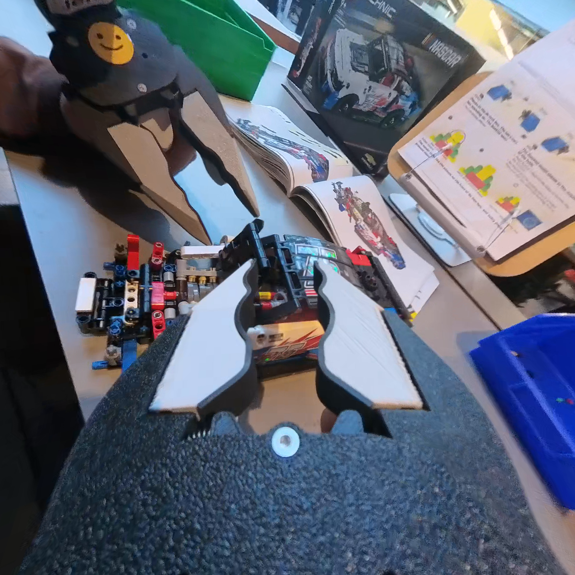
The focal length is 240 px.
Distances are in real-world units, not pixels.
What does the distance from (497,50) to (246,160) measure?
7.085 metres

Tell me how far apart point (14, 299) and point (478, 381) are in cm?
56.0

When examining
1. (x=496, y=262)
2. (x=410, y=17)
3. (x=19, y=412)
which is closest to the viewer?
(x=19, y=412)

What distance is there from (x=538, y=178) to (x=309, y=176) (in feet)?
1.298

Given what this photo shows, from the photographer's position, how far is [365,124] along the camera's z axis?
0.602 metres

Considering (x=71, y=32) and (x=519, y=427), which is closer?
(x=71, y=32)

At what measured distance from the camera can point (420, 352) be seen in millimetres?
78

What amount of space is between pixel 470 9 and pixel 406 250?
735.8 cm

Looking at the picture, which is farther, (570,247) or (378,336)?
(570,247)

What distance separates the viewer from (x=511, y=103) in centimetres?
42.6

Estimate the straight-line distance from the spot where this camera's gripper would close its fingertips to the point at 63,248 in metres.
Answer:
0.181

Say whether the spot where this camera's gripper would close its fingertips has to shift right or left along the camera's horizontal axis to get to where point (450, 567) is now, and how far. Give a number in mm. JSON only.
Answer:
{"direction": "right", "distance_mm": 25}

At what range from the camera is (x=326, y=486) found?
0.148ft

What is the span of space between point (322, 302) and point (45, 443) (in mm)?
259

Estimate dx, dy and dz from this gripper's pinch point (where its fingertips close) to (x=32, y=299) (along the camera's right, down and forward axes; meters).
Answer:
(-0.261, 0.026, 0.095)

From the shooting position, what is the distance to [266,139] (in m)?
0.403

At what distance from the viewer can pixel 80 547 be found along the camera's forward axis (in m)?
0.038

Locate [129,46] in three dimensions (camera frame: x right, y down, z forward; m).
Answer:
(-0.108, -0.166, 0.166)

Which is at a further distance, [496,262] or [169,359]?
[496,262]

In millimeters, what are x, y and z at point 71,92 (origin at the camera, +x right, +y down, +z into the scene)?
(-145, -131, 162)

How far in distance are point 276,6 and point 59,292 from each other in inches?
155.11

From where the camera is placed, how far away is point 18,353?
0.728ft

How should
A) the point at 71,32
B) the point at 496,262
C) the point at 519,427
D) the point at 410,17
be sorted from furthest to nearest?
the point at 410,17, the point at 496,262, the point at 519,427, the point at 71,32

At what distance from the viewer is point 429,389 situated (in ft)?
0.219

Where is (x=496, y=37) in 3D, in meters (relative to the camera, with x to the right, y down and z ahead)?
(3.845, -4.607, 4.447)

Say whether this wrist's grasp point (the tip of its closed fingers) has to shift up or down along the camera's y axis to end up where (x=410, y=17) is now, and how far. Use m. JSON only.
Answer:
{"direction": "up", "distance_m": 0.532}

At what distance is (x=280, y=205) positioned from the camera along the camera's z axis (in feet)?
1.176
